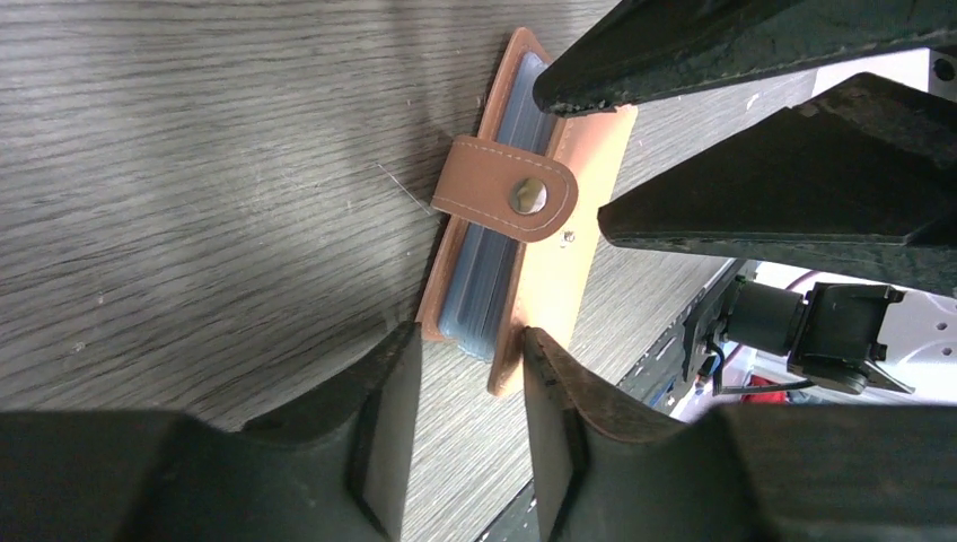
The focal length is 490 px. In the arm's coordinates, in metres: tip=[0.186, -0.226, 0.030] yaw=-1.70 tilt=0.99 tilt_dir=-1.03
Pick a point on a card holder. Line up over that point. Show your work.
Card holder: pixel (490, 166)
Going straight down, the gripper lands at: (469, 332)
Gap right in the picture ≈ 0.006 m
Gap up in the picture ≈ 0.050 m
Picture right, in the arm's axes = (cos(yaw), sin(yaw)) = (cos(-1.70), sin(-1.70)) = (-0.129, -0.992)
Picture up, in the arm's axes = (-sin(yaw), cos(yaw)) = (0.992, -0.129)
Move = gap right · picture right + gap up · picture up = 0.006 · (-0.129, -0.992) + 0.050 · (0.992, -0.129) = (0.049, -0.012) m
Target = tip + move = (0.186, -0.226) + (0.049, -0.012) = (0.235, -0.238) m
Length of the move = √(0.049² + (-0.012)²) = 0.050 m
Already lined up (within 0.02 m)? 0.050 ≥ 0.02, so no
